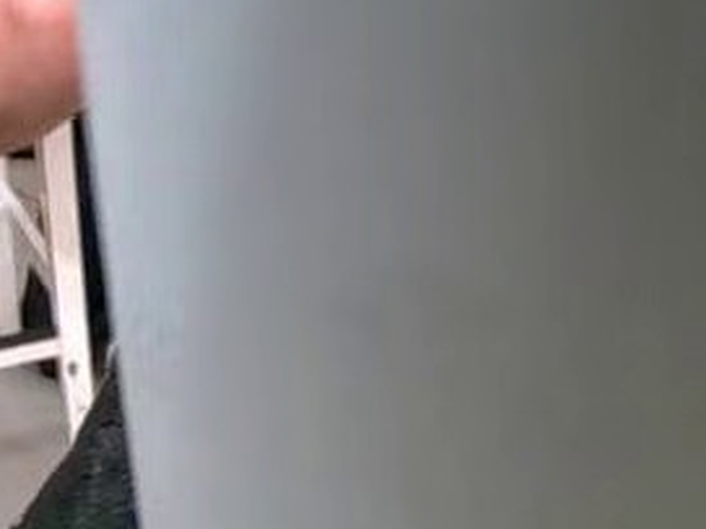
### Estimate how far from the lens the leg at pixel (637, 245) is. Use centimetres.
~5 cm

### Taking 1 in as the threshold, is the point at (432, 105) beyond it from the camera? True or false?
true

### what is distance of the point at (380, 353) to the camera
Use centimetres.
~5 cm

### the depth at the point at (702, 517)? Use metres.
~0.05 m

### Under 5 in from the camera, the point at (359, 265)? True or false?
true

